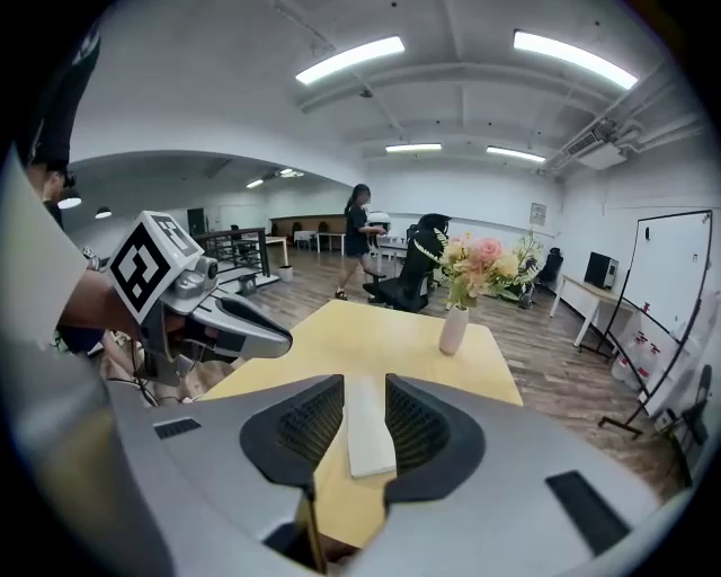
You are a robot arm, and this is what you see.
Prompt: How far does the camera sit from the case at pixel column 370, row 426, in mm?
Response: about 237mm

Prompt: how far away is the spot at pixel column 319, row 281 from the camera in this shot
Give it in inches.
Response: about 122.3in

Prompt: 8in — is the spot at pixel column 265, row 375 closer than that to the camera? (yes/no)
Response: no

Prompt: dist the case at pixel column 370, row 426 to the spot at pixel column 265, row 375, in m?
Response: about 0.241m

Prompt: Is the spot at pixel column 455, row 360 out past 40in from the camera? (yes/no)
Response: no

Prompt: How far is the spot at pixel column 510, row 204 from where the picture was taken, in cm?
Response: about 336.6cm

